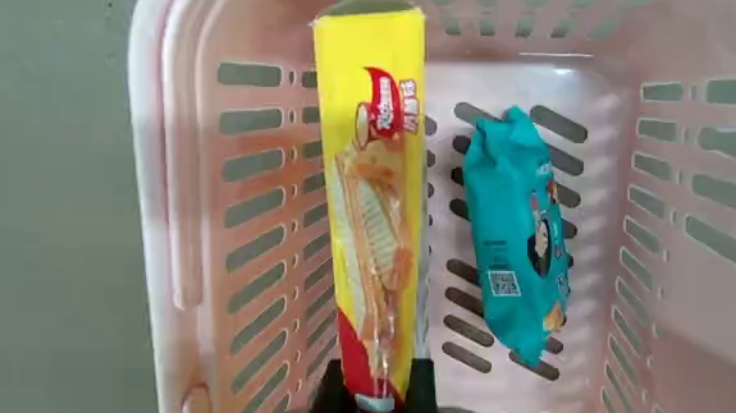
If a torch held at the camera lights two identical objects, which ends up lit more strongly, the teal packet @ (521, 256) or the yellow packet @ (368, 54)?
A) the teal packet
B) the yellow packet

B

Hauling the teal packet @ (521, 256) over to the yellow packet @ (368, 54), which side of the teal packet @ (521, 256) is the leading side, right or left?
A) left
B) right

A

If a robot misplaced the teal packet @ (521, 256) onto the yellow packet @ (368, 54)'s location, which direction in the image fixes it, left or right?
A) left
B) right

B

